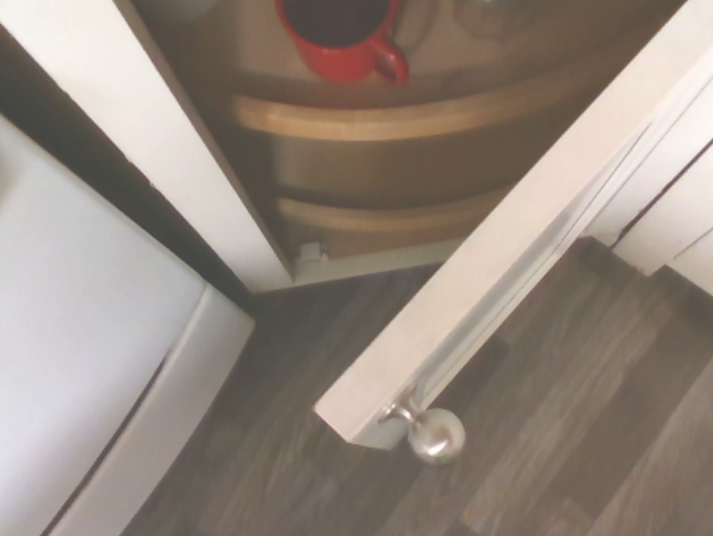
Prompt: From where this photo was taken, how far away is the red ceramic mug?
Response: roughly 0.817m

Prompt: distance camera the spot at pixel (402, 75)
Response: roughly 0.795m

